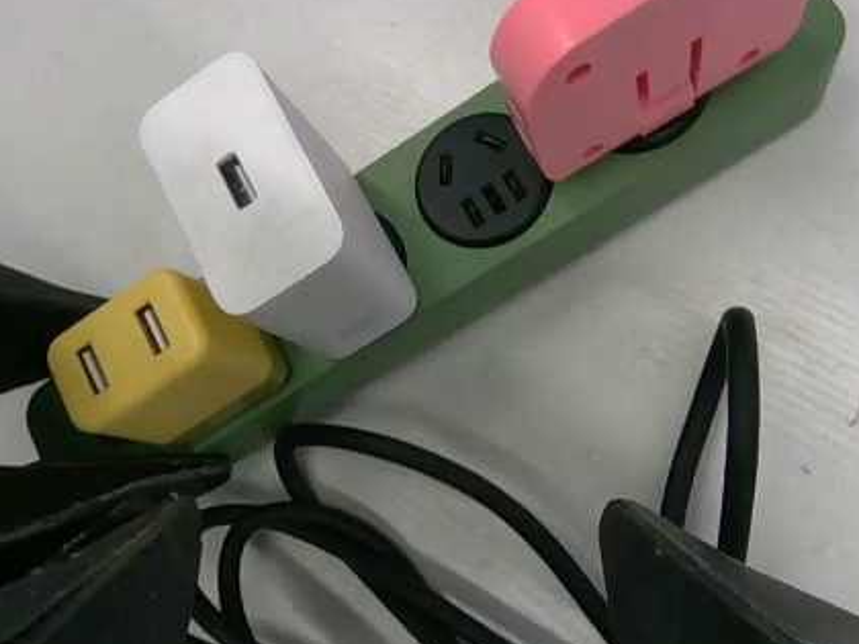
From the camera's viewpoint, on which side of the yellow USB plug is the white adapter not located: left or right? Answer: left
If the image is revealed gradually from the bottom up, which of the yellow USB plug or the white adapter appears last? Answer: the white adapter
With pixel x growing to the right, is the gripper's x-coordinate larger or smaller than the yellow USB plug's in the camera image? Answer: larger
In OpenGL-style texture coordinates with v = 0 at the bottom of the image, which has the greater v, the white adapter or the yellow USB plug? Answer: the white adapter
